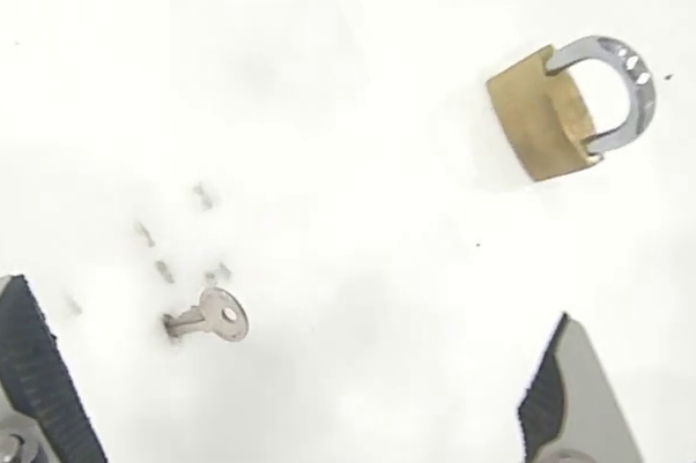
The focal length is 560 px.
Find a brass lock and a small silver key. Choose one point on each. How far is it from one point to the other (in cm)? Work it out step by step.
Brass lock: pixel (542, 111), depth ≈ 19.6 cm
Small silver key: pixel (219, 314), depth ≈ 19.5 cm
Difference in the image plane ≈ 13.7 cm
Depth difference = 19.6 - 19.5 = 0.1 cm
Straight-line distance = √(difference in the image plane² + depth difference²) = √(13.7² + 0.1²) = 13.7 cm
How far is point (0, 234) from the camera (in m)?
0.180
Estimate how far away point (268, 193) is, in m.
0.200
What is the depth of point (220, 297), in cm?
19.6
